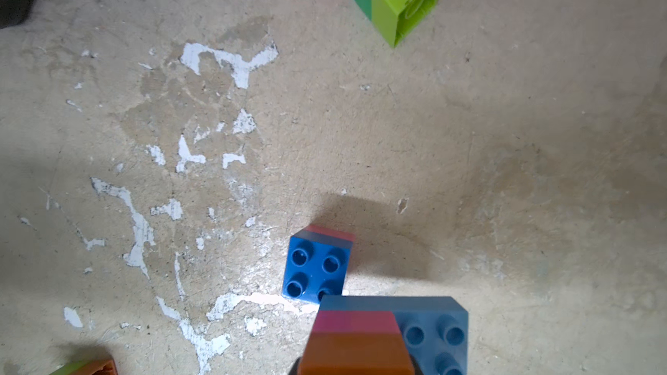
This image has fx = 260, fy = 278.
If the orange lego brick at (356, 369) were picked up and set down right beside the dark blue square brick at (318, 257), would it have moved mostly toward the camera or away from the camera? away from the camera
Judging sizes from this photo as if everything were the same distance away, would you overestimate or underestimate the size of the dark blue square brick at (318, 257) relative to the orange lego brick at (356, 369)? underestimate
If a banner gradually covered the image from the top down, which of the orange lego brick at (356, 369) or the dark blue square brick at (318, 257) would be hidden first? the dark blue square brick
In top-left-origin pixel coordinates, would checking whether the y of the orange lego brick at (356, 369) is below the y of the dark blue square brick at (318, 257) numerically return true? no
